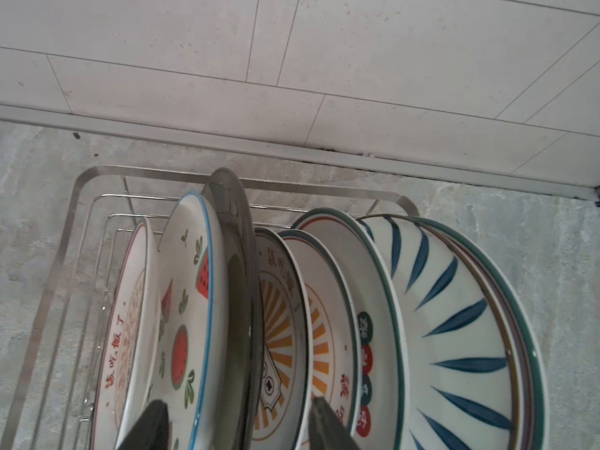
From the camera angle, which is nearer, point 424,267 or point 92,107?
point 424,267

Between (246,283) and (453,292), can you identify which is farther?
(453,292)

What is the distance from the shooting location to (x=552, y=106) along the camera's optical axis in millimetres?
454

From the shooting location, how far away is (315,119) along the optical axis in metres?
0.45

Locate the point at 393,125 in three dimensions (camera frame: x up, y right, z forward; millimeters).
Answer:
(122, 115, 467)

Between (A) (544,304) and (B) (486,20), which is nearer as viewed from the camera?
(B) (486,20)

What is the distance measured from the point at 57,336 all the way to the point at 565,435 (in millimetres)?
535

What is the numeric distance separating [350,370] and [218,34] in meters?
0.32

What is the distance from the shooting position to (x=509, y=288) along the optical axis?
0.20 m

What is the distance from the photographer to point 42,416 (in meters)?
0.26

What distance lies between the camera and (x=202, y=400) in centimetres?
12.9

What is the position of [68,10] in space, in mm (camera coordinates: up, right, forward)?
(206, -237, 293)

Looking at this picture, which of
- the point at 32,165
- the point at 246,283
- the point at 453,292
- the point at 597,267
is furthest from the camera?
the point at 597,267

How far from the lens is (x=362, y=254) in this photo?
7.95 inches

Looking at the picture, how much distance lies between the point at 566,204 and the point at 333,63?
0.39m

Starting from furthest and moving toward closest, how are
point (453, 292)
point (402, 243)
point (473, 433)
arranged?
1. point (402, 243)
2. point (453, 292)
3. point (473, 433)

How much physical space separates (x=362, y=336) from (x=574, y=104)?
0.42m

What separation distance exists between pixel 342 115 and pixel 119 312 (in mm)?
348

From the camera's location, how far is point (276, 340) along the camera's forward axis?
210mm

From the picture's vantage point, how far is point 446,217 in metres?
0.48

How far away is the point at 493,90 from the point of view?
0.43 m

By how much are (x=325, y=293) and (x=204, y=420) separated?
0.11 metres

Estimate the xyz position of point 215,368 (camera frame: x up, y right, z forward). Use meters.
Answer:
(-0.058, -0.037, 0.134)
